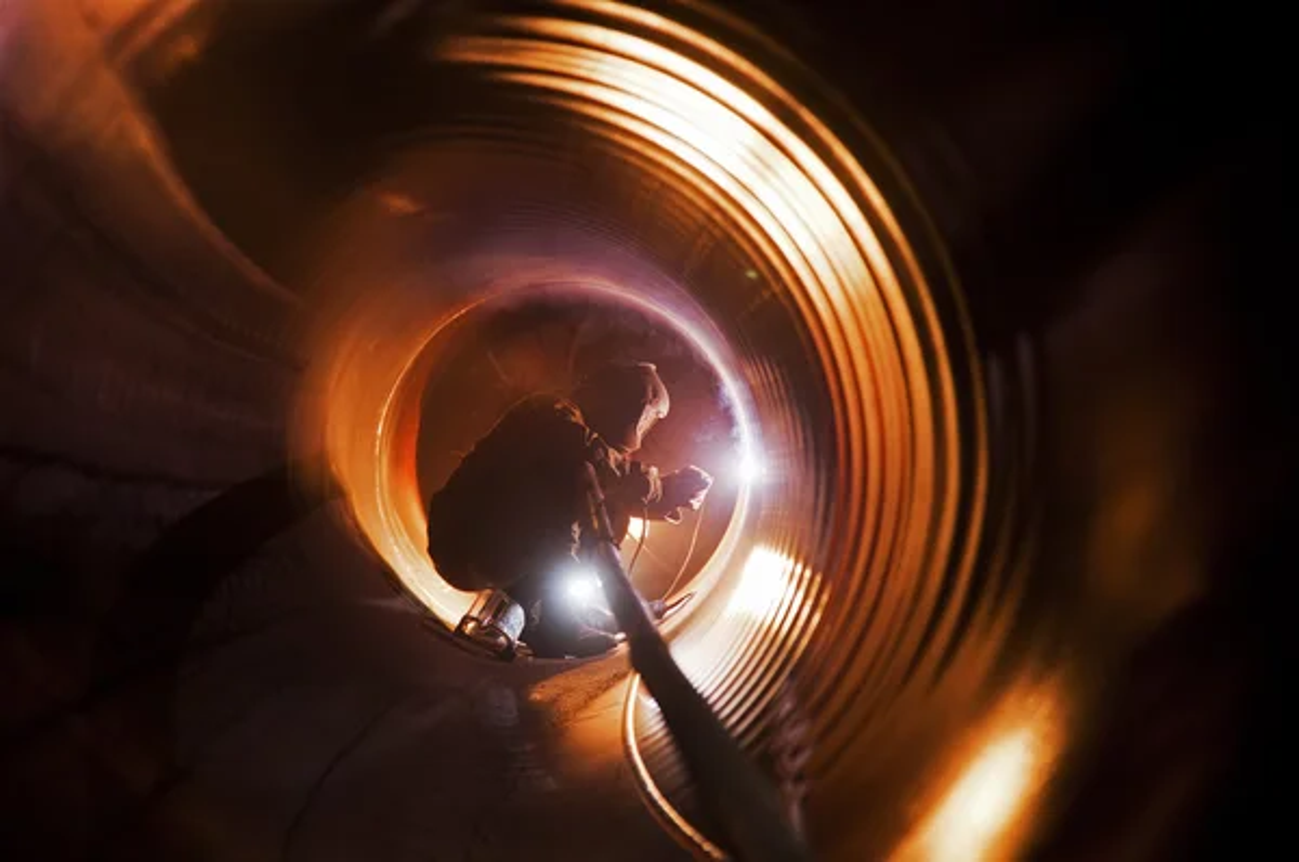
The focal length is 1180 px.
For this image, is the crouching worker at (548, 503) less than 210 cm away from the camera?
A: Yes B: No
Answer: B
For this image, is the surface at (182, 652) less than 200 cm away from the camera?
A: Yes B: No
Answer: B
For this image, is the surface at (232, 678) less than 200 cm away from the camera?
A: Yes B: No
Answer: B
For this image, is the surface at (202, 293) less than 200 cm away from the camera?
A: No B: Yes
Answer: A
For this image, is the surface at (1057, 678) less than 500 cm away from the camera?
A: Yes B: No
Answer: A
